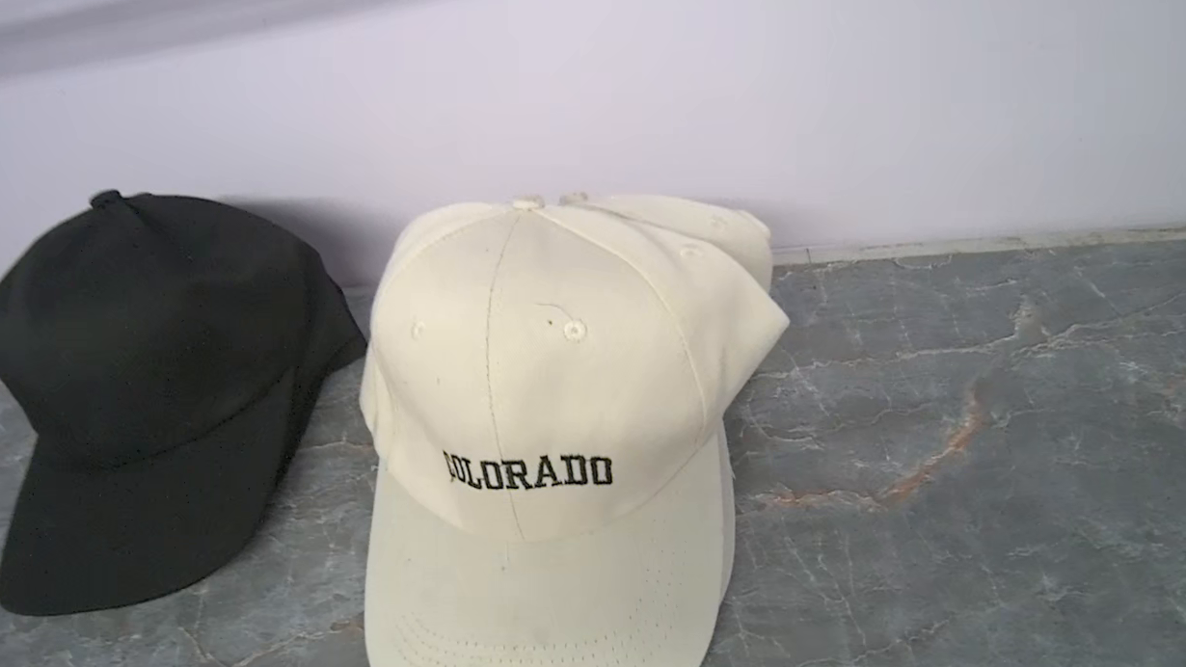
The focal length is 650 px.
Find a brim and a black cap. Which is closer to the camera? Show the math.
Brim: at (522, 641), depth ≈ 27.7 cm
Black cap: at (168, 328), depth ≈ 33.4 cm
Compare the depths: 27.7 < 33.4
Closer: brim
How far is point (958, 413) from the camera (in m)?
0.316
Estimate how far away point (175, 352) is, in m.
0.340
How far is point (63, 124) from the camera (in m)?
0.429
